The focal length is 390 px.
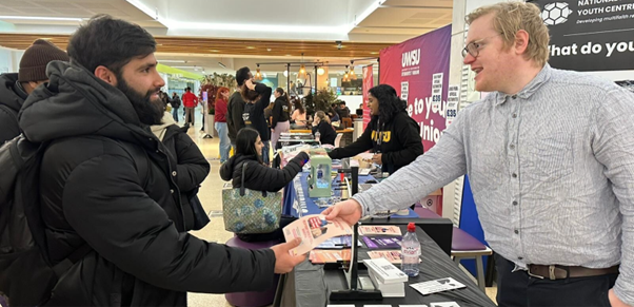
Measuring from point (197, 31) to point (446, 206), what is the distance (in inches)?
288

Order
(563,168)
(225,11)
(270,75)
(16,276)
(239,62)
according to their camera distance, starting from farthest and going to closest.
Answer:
(270,75)
(239,62)
(225,11)
(563,168)
(16,276)

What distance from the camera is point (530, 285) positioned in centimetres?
136

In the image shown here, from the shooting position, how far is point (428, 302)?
147 cm

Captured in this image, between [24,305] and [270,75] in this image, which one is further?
[270,75]

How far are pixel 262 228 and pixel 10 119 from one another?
1608mm

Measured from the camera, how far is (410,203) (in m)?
1.64

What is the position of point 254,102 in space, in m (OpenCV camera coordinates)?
(-0.95, -0.77, 5.98)

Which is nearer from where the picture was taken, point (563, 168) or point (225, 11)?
point (563, 168)

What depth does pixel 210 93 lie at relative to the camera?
1461 centimetres

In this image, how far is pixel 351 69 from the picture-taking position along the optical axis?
1481cm

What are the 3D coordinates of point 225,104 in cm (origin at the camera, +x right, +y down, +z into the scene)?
(-208, -111, 899)

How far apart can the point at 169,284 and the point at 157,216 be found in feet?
0.64

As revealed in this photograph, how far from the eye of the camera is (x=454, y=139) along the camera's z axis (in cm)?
161

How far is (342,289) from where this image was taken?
1517mm

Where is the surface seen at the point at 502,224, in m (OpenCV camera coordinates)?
(0.65, 0.25, 1.38)

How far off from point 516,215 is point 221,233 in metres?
3.49

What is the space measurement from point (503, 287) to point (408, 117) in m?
2.31

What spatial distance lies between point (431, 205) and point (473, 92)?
130cm

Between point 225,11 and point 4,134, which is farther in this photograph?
point 225,11

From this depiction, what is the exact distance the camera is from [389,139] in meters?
3.71

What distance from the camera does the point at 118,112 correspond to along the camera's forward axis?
104cm

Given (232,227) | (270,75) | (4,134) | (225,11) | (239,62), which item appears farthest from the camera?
(270,75)
